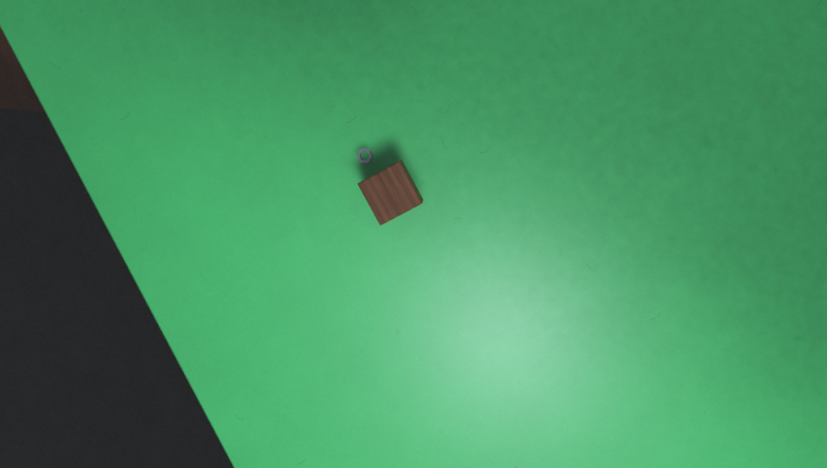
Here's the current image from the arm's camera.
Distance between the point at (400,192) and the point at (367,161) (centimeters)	4.1 cm
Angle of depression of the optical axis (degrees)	81°
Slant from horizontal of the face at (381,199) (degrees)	0°
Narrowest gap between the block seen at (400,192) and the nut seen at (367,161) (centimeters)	0.9 cm
